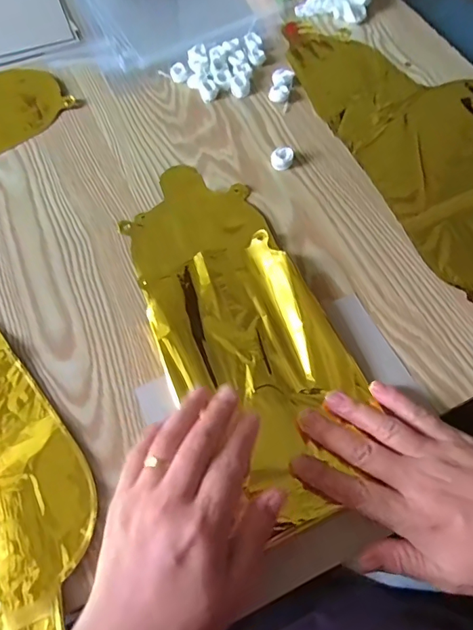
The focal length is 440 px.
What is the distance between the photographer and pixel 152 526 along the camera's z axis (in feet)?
0.748

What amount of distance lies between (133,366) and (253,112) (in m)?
0.294

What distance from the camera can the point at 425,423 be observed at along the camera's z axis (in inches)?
11.61

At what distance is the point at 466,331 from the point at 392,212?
0.125 metres

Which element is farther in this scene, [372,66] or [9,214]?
[372,66]

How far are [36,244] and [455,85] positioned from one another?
0.457 meters

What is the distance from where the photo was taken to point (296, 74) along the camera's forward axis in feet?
1.591

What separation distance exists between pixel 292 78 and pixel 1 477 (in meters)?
0.453

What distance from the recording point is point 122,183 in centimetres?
42.3

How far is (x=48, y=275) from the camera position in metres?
0.380

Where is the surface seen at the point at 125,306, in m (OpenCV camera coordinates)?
(-0.092, -0.007, 0.365)

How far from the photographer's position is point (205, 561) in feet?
0.720

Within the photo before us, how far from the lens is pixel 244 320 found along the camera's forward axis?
35.4 cm

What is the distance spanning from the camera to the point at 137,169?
0.431m

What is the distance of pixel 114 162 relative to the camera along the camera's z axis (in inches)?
17.17

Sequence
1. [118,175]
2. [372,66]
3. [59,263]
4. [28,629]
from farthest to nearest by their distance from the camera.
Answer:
1. [372,66]
2. [118,175]
3. [59,263]
4. [28,629]

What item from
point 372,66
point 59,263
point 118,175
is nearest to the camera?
point 59,263

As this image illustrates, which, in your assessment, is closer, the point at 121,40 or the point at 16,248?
the point at 16,248

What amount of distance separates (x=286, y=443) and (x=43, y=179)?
1.088 ft

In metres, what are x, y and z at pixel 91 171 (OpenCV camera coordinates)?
(-0.141, -0.140, 0.431)

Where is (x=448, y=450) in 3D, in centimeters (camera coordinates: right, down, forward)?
(13.3, 8.5, 27.9)

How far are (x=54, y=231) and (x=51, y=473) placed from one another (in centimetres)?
21.1

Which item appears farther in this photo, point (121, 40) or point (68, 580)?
point (121, 40)
